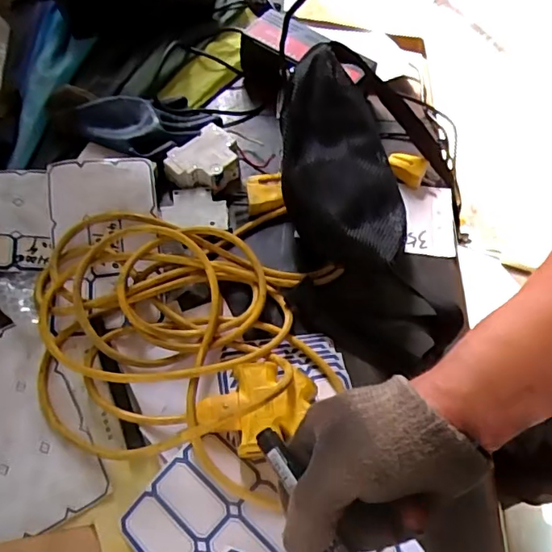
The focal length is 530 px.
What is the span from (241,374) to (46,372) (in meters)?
0.190

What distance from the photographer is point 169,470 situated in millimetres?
467

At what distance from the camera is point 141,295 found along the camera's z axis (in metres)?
0.542

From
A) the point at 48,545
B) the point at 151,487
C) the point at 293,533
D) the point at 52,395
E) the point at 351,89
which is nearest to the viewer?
the point at 293,533

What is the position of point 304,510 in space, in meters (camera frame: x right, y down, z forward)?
(0.016, 0.134, 0.302)

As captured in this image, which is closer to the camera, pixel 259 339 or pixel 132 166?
pixel 259 339

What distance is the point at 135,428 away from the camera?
0.485m

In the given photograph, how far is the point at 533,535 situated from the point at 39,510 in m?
1.107

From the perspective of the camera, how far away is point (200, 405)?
1.575ft

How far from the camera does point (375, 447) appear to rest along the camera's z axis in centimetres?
29.2

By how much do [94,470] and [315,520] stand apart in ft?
0.845

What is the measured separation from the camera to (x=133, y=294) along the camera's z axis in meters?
0.538

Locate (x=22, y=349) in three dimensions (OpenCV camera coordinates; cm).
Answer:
(-25.3, 7.4, 52.8)

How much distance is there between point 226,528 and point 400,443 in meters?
0.225

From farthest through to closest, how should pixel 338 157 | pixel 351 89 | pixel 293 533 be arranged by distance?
pixel 351 89 → pixel 338 157 → pixel 293 533

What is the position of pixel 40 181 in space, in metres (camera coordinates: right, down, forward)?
(-0.267, -0.107, 0.600)

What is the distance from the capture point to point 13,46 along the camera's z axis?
79.4cm

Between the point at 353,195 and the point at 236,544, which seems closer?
the point at 236,544

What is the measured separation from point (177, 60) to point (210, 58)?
46 millimetres

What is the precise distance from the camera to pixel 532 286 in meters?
0.333

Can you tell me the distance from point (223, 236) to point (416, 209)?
9.38 inches

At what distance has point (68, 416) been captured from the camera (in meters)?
0.502

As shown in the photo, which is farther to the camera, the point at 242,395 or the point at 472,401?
the point at 242,395
